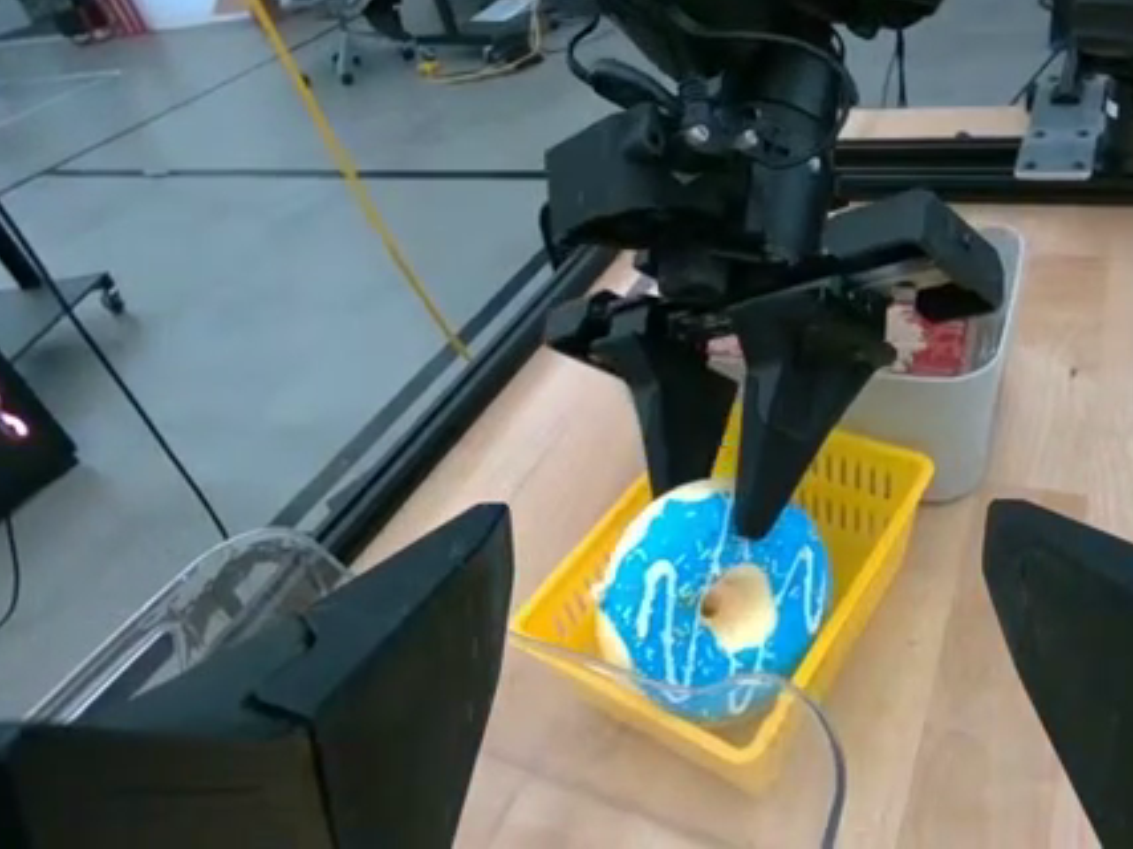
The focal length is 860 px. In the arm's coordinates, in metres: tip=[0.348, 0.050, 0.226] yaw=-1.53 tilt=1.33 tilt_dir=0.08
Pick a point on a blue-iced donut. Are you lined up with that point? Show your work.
Blue-iced donut: at (715, 598)
Going straight down, the gripper lands: below the image
Offset right in the image ≈ -0.017 m
Offset up in the image ≈ 0.111 m
Image right, in the arm's axes = (cos(yaw), sin(yaw)) = (cos(-1.53), sin(-1.53)) = (0.041, -0.999)
Image up, in the arm's axes = (-sin(yaw), cos(yaw)) = (0.999, 0.041)
Move = offset right · image right + offset up · image up = -0.017 · (0.041, -0.999) + 0.111 · (0.999, 0.041) = (0.110, 0.022) m
Goal = tip + move = (0.348, 0.050) + (0.110, 0.022) = (0.458, 0.072) m
Length of the move = √(0.110² + 0.022²) = 0.112 m
Lined up (within 0.02 m)? 0.112 ≥ 0.02, so no
